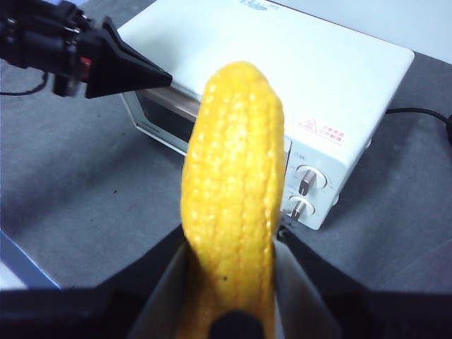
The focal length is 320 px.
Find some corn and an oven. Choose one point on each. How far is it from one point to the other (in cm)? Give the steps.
Corn: pixel (233, 177), depth ≈ 10.4 cm
Oven: pixel (296, 70), depth ≈ 39.4 cm
Gap across the image ≈ 14.7 cm
Depth gap = 39.4 − 10.4 = 29.0 cm
Straight-line distance = √(gap across the image² + depth gap²) = √(14.7² + 29.0²) = 32.5 cm
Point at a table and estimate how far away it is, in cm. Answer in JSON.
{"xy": [92, 205], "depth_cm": 52.9}
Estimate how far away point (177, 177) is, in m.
0.555
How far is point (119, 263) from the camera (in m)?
0.477
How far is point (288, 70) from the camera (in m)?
0.395
